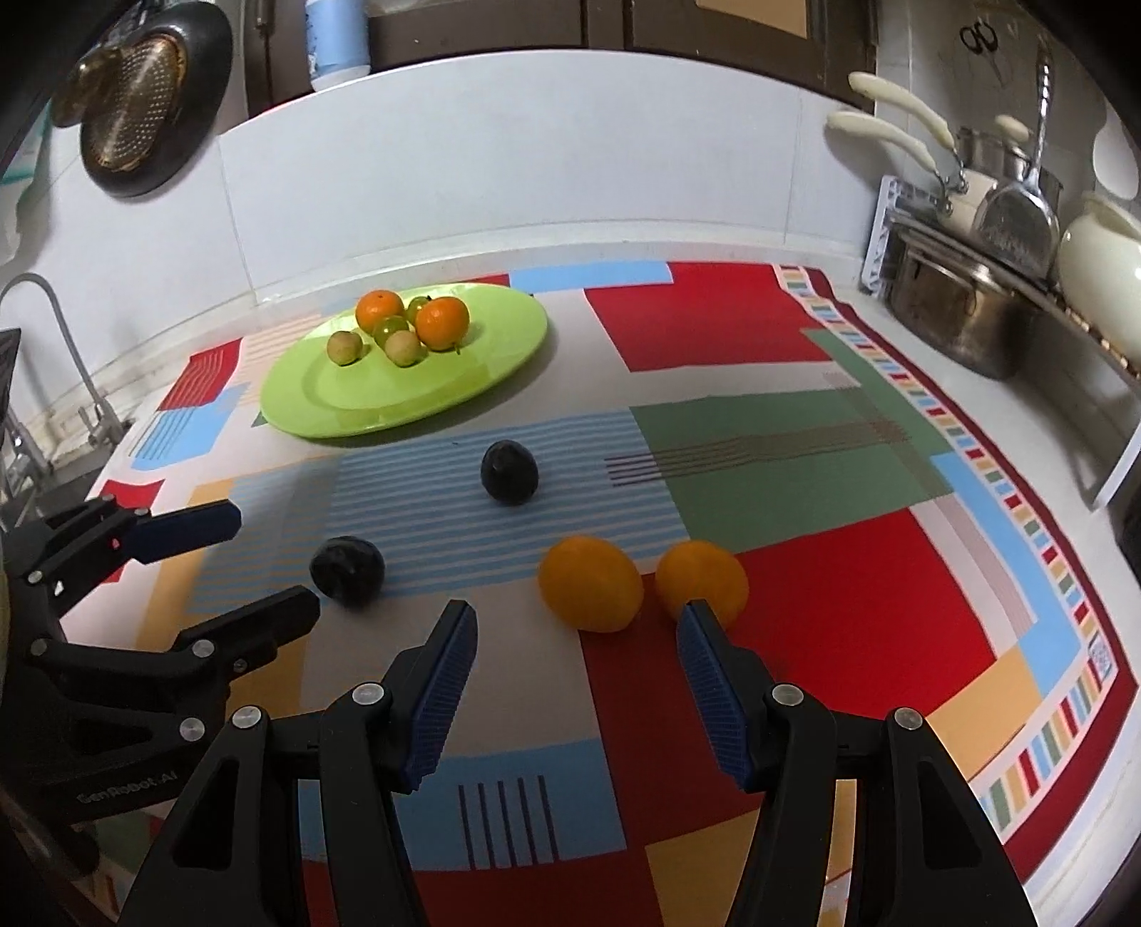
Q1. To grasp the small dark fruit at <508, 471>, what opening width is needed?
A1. ~2.5 centimetres

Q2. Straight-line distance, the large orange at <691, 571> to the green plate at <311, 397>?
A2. ~26.5 centimetres

